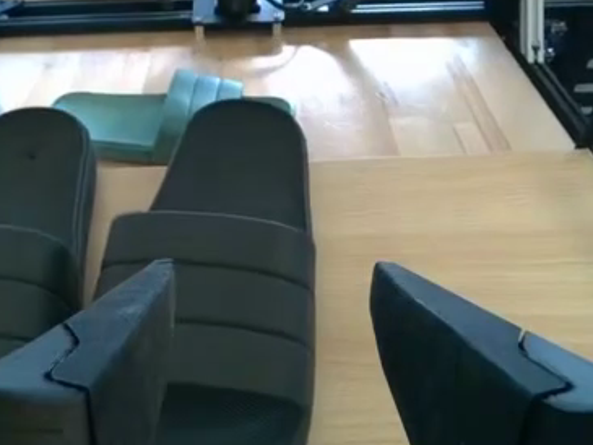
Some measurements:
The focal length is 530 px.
How far do I shift left or right to line up with the dark slide at (225, 221)?
-> left by 1.0 cm
How far past the fingertips, in the pointing direction, is the dark slide at (225, 221)?
(A) 5.3 cm
(B) 9.7 cm
-> B
